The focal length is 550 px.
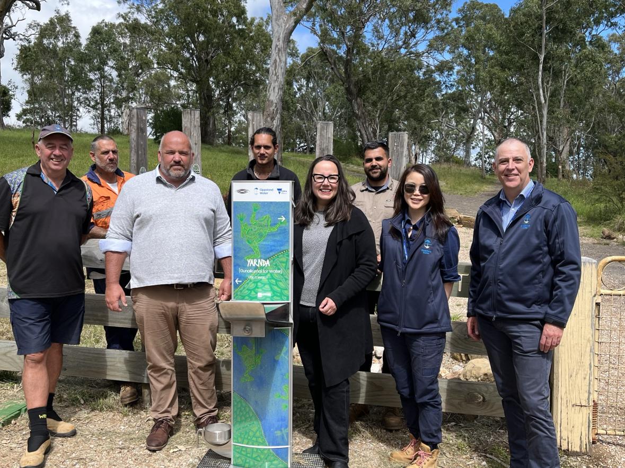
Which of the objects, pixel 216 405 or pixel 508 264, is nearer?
pixel 508 264

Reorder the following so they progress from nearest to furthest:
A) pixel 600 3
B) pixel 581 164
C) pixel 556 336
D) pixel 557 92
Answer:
pixel 556 336
pixel 600 3
pixel 557 92
pixel 581 164

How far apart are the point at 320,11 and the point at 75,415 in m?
27.8

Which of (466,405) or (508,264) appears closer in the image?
(508,264)

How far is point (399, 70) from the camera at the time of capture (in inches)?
1285

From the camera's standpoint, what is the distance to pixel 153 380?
3.80 meters

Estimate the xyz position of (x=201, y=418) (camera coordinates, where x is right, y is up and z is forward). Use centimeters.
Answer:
(-79, -131, 388)

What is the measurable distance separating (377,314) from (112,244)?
176 cm

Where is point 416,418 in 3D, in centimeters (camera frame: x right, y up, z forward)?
(67, -118, 356)

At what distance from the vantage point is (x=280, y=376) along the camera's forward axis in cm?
335

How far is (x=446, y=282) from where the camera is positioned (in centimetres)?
348

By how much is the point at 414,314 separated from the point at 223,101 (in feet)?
145

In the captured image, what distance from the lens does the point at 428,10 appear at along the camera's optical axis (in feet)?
99.9

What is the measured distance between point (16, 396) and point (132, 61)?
49.6 m

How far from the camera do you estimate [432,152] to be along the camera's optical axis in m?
64.4

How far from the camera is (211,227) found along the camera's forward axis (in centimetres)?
370

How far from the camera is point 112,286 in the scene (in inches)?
141

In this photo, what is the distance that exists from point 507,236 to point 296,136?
61075 millimetres

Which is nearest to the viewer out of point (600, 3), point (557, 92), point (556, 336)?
point (556, 336)

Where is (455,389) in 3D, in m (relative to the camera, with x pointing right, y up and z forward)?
(1.02, -1.11, 3.98)

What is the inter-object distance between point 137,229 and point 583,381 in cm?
310

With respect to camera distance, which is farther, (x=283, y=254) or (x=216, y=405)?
(x=216, y=405)

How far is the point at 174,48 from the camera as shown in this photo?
33632 millimetres
